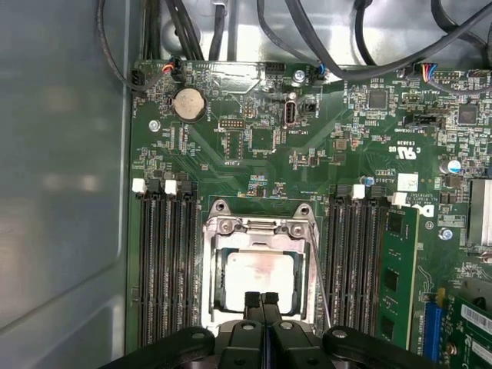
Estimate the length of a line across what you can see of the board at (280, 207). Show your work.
True size ~ 22.3 cm
Edge pixels: (130, 206), (468, 209)
Apparent size = sqrt((468 - 130)**2 + (209 - 206)**2) = 338 px
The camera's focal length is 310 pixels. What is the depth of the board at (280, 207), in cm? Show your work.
Distance = focal length * true size / apparent size = 310 * 22.3 / 338 = 20.5 cm
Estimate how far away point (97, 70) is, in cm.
16.5
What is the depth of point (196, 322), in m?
0.206
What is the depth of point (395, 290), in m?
0.178
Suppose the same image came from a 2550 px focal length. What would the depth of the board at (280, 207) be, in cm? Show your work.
Distance = focal length * true size / apparent size = 2550 * 22.3 / 338 = 168.2 cm
